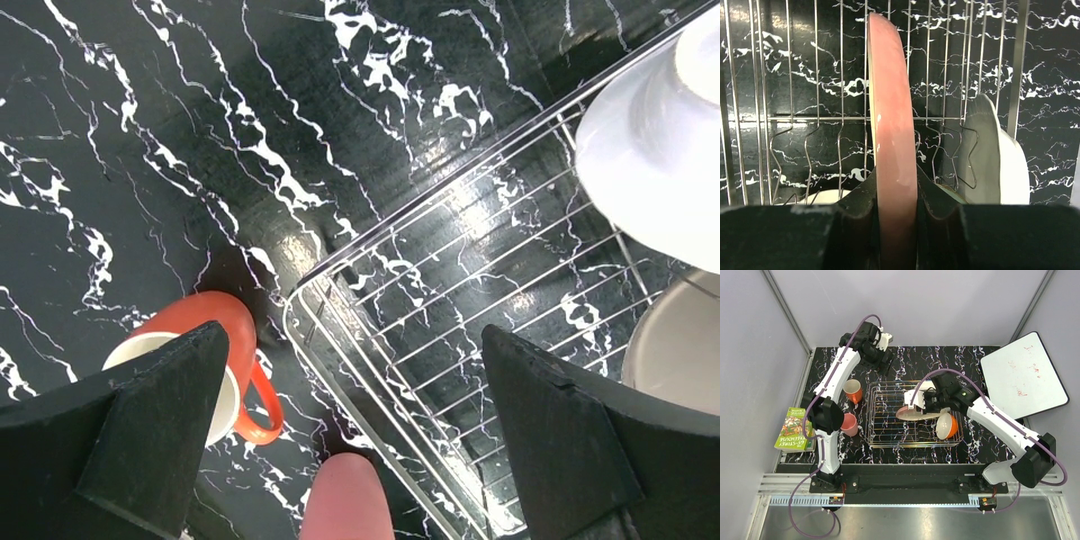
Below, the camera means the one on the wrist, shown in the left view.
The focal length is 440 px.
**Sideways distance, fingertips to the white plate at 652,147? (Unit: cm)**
right by 14.7

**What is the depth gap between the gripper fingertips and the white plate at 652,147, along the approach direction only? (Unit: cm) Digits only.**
10.8

